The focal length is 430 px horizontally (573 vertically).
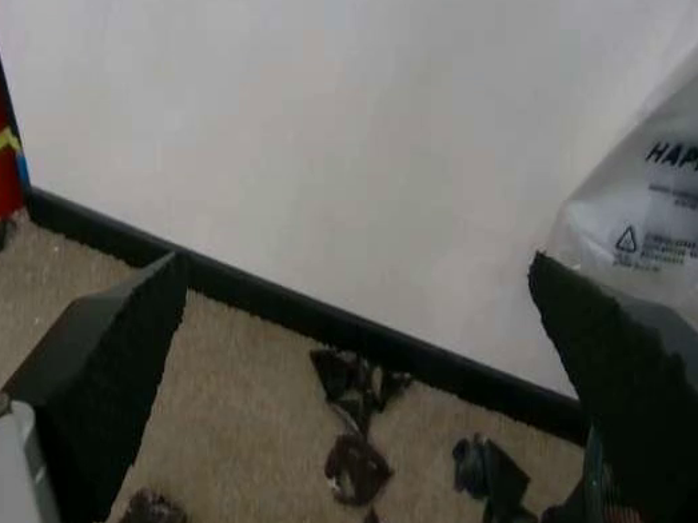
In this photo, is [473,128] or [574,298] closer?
[574,298]

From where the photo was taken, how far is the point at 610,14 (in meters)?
0.35

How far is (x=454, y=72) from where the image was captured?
395 mm

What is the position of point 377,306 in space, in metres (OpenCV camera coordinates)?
(0.034, 0.041, 0.536)

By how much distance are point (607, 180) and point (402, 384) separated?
29.6 cm

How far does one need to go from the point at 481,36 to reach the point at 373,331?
0.29 metres

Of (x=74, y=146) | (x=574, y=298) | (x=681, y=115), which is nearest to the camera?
(x=574, y=298)

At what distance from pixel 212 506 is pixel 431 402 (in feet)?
0.94

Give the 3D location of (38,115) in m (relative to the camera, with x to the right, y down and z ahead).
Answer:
(-0.380, -0.134, 0.502)

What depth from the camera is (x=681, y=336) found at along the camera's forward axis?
0.290ft

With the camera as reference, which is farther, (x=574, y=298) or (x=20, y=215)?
(x=20, y=215)

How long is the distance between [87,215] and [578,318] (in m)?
0.60

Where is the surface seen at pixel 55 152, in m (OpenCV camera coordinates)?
(-0.371, -0.103, 0.521)

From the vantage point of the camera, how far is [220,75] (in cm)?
43.6

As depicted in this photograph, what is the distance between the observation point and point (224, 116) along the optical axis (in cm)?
45.6

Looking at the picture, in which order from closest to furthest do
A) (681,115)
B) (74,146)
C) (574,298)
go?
(574,298) → (681,115) → (74,146)

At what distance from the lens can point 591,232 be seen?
0.41 metres

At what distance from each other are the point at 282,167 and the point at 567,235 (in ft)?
0.94

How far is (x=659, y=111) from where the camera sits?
1.144 feet

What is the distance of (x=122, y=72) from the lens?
1.492ft

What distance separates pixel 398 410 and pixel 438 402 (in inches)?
2.24

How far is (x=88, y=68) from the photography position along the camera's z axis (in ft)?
1.51

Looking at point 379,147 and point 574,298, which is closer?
point 574,298
